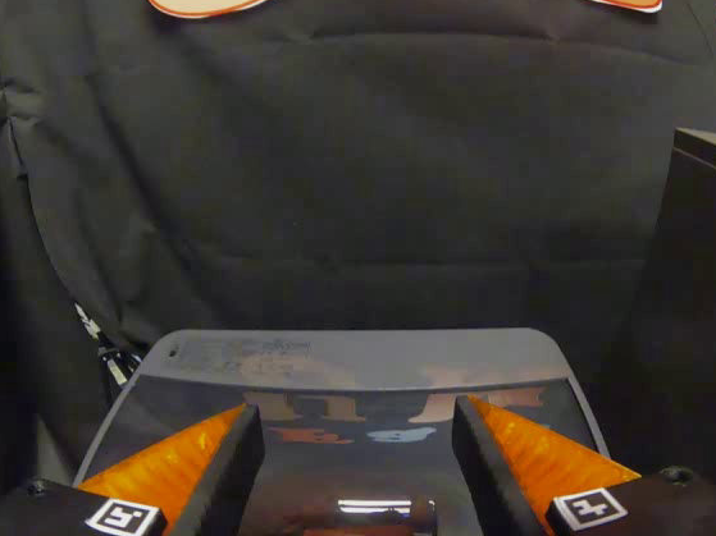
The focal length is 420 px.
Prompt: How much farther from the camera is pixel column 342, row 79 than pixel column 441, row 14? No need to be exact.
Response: 0.07 m.

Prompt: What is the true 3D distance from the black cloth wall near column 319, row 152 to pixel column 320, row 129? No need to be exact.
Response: Just about 0.04 m.

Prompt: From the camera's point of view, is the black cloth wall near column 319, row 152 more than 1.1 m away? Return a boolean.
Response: false

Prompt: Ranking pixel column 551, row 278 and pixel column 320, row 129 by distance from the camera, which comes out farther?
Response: It would be pixel column 551, row 278.

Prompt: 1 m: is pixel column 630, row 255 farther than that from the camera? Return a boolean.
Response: false

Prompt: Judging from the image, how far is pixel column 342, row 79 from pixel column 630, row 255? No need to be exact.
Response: I'd say 0.58 m.

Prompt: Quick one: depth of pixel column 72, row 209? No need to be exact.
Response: Depth: 0.63 m.

